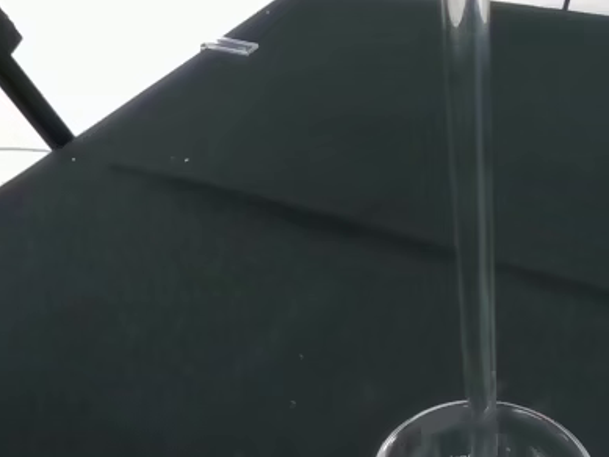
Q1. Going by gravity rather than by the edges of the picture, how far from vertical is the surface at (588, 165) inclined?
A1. ~90°

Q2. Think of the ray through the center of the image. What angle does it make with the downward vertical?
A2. ~55°

